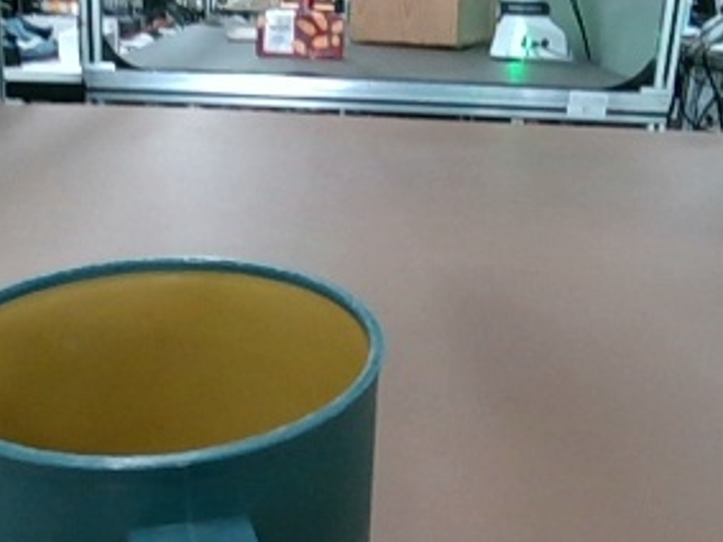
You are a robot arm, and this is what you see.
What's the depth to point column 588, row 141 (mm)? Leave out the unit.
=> 1377
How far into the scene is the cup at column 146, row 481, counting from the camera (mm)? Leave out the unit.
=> 132
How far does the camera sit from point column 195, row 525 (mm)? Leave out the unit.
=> 134
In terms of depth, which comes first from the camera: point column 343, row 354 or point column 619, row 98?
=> point column 343, row 354
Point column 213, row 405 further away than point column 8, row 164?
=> No
